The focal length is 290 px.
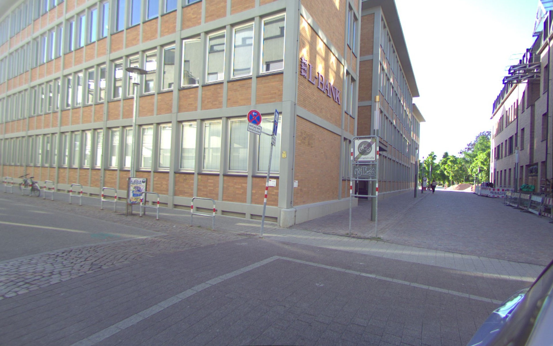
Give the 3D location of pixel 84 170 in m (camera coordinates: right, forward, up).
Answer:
(-9.95, 15.13, -0.06)

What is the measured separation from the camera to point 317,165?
434 inches

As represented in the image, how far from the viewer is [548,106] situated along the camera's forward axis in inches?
907

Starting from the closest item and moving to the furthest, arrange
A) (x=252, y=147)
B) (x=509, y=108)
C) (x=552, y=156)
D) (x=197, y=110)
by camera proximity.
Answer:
(x=252, y=147)
(x=197, y=110)
(x=552, y=156)
(x=509, y=108)

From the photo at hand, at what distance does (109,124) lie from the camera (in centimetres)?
1387

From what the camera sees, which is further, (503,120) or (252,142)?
(503,120)

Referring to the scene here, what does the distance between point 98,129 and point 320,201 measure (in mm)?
11829

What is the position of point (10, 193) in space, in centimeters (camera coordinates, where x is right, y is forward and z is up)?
(-1399, 1525, -122)

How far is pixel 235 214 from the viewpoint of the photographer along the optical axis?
9.91 meters

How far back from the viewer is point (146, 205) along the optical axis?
1008 cm

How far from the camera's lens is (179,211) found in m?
10.6

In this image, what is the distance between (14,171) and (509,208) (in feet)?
110

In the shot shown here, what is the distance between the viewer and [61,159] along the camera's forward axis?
16.8 meters

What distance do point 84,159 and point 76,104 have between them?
3.27 m

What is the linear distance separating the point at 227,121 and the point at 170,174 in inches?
132

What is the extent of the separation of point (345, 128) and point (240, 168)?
640 centimetres

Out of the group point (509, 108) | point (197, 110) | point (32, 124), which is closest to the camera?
point (197, 110)

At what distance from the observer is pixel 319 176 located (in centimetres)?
1117

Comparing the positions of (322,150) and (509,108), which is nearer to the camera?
(322,150)

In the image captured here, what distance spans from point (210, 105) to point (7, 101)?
873 inches

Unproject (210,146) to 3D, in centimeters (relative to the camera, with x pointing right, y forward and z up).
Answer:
(-233, 1069, 82)

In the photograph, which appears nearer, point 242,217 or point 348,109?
point 242,217

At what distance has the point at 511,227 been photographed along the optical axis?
9916 millimetres
